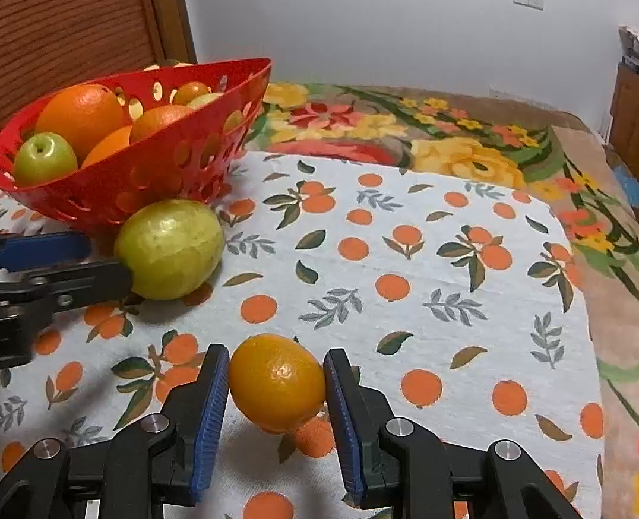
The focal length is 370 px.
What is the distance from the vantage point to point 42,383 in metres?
0.165

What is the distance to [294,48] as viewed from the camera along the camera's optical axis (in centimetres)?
187.9

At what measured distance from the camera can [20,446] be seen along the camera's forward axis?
0.133 meters

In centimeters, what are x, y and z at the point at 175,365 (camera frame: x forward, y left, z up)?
(18.1, 7.7, -5.8)

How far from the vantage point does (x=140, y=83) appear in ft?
1.052

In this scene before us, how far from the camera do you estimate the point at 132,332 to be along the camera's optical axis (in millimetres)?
196

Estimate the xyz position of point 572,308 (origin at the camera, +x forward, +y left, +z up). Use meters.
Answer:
(0.196, -0.167, -0.031)

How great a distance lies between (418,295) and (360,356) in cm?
5.5

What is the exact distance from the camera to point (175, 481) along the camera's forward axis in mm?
62

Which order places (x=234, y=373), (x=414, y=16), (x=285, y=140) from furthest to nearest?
(x=414, y=16)
(x=285, y=140)
(x=234, y=373)

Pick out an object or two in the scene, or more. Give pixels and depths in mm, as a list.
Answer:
- tablecloth (434, 296): 213 mm
- small orange citrus fruit (277, 381): 110 mm
- flowered blanket (463, 146): 932 mm

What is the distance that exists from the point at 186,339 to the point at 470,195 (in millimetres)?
244

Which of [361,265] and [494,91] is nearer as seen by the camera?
[361,265]

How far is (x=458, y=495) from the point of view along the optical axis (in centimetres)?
6.9

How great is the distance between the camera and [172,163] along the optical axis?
7.32 inches

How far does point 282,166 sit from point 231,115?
0.118m

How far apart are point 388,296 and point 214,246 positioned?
106mm

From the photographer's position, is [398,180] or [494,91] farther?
[494,91]
